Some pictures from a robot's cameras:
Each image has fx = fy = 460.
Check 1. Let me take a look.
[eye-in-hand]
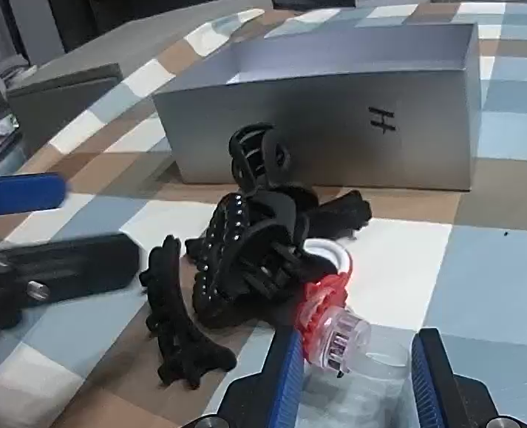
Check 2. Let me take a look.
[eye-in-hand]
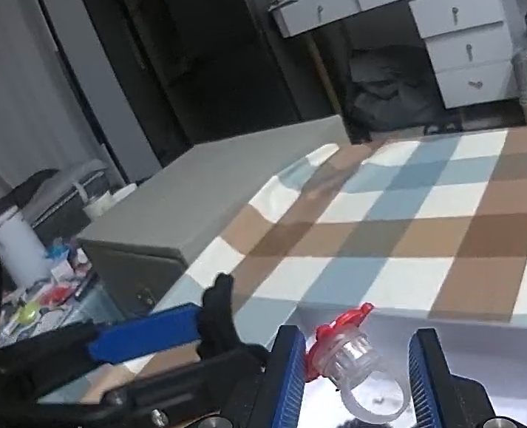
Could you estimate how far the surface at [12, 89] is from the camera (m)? around 3.056 meters
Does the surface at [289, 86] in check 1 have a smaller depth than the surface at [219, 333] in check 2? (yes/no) no
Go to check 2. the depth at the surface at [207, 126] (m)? around 2.597 meters
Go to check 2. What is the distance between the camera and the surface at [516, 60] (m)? around 1.206 meters
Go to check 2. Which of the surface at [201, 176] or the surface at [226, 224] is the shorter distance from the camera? the surface at [226, 224]
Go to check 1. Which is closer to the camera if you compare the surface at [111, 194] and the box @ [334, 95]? the box @ [334, 95]
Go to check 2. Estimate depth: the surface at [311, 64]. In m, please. around 2.123 meters
